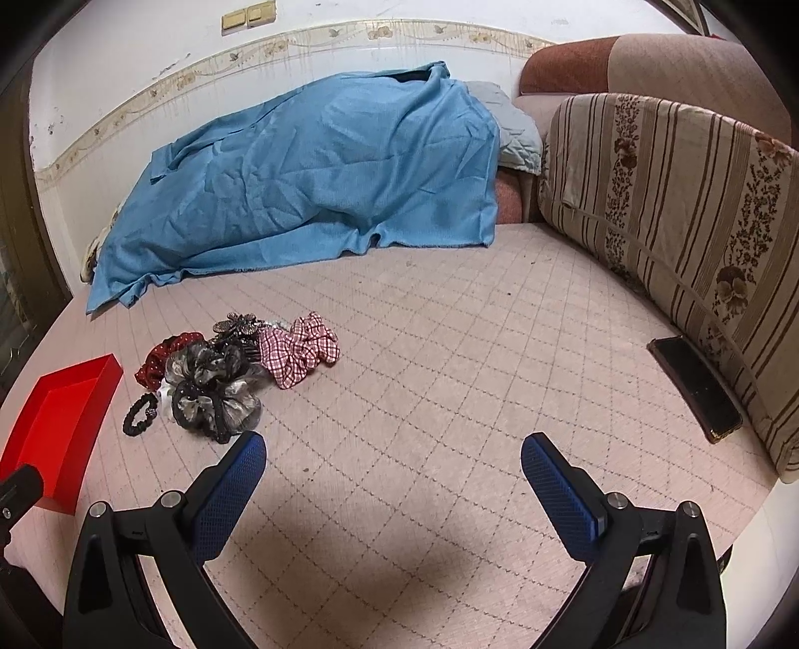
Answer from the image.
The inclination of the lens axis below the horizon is 36°.
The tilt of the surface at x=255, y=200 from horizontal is 81°.
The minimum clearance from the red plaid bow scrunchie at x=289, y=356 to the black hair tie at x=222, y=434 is 2 in.
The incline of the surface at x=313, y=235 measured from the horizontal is 44°.
